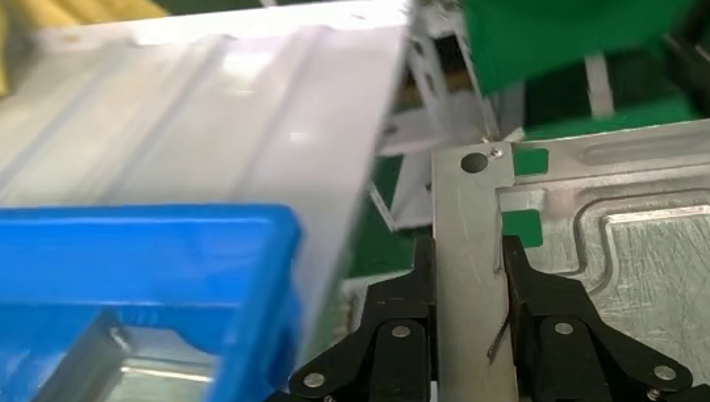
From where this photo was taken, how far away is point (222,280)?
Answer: approx. 33.2 cm
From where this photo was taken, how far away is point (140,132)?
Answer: approx. 52.0 cm
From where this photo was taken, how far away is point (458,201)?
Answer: approx. 16.6 cm
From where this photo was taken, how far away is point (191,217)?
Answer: approx. 31.1 cm
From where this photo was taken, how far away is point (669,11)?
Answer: approx. 127.1 cm
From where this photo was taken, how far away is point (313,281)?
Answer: approx. 34.2 cm
